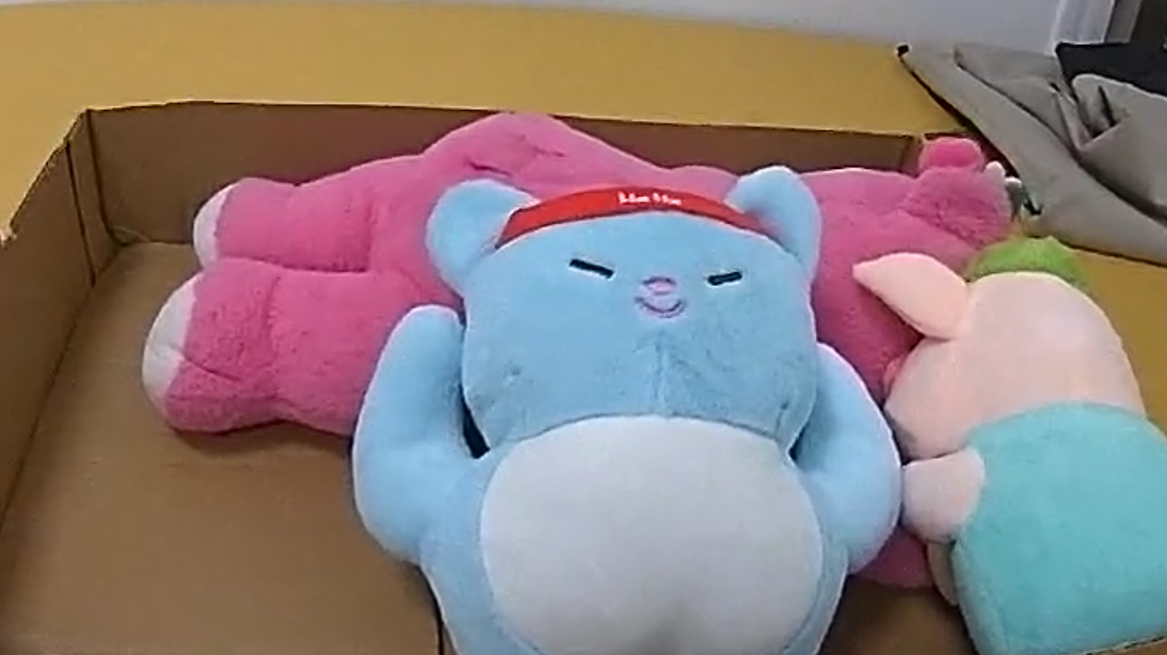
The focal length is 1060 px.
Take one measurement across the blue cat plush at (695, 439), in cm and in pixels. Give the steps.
Real span ≈ 18.0 cm
Opposite edges: (354, 452), (889, 432)
Span in pixels = sqrt((889 - 354)^2 + (452 - 432)^2) = 535 px
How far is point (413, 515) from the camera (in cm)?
32.3
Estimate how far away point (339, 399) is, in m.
0.401
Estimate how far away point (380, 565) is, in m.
0.381
